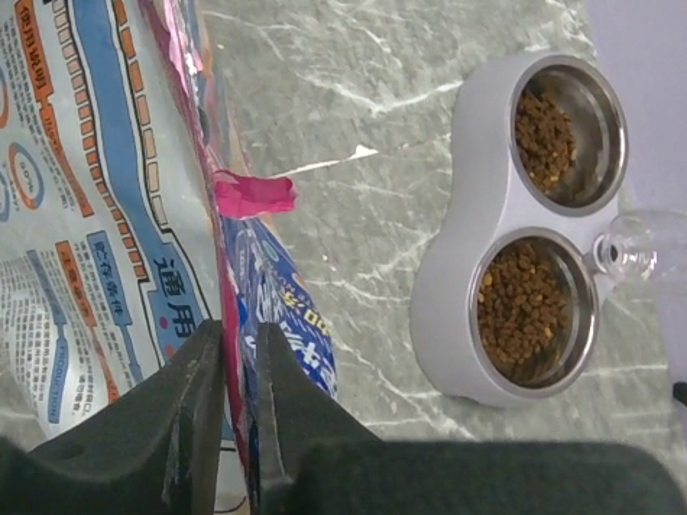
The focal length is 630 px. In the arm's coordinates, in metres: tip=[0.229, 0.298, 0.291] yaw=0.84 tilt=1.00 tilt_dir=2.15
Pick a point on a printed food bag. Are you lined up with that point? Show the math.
Printed food bag: pixel (122, 243)
Going straight down, the gripper lands at: (95, 314)
Error right in the image ≈ -0.023 m, ignoring height (the point only appears right of the landing spot because of the viewpoint)
Error up in the image ≈ 0.024 m
Image right, in the arm's axes = (cos(yaw), sin(yaw)) = (cos(0.84), sin(0.84)) = (0.667, 0.745)
Image up, in the arm's axes = (-sin(yaw), cos(yaw)) = (-0.745, 0.667)
Move = error right × image right + error up × image up = -0.023 × (0.667, 0.745) + 0.024 × (-0.745, 0.667) = (-0.033, -0.001) m
New position = tip + move = (0.229, 0.298) + (-0.033, -0.001) = (0.196, 0.297) m
Distance to move = √((-0.033)² + (-0.001)²) = 0.033 m
Lined up (within 0.02 m)? 0.033 ≥ 0.02, so no
